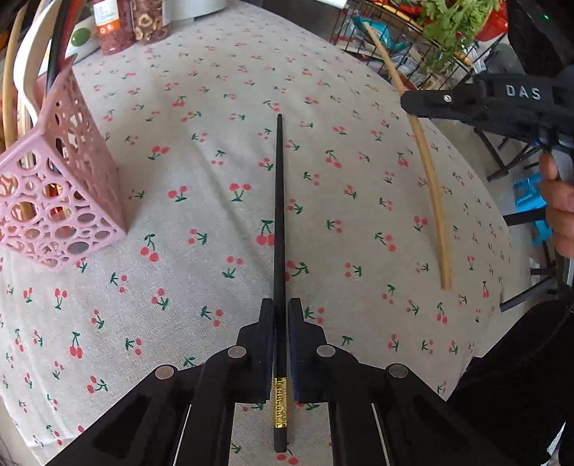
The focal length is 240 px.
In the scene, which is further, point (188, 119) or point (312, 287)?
point (188, 119)

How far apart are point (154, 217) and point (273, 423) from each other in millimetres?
148

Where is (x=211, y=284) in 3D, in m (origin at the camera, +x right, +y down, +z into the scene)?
(-0.043, 0.030, 0.128)

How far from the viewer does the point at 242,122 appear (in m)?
0.179

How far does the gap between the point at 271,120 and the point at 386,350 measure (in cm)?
20.1

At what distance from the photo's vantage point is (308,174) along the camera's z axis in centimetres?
17.2

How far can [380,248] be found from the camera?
0.160 m

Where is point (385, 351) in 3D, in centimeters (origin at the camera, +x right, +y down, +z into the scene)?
(6.7, 7.8, 13.2)

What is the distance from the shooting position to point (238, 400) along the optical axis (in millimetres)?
57

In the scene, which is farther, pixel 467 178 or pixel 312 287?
pixel 467 178

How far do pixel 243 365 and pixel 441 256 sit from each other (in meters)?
0.169

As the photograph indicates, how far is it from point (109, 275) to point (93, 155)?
7.4 cm

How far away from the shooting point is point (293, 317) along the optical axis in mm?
97

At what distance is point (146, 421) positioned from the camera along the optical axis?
0.035 metres

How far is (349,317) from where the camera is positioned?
0.137 meters

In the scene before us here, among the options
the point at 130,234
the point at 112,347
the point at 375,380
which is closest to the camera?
the point at 375,380

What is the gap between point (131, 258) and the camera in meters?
0.122

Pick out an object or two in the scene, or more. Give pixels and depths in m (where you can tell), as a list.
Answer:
- pink perforated holder (55, 194)
- bent-looking wooden chopstick (422, 152)
- black chopstick (279, 217): 0.150 m
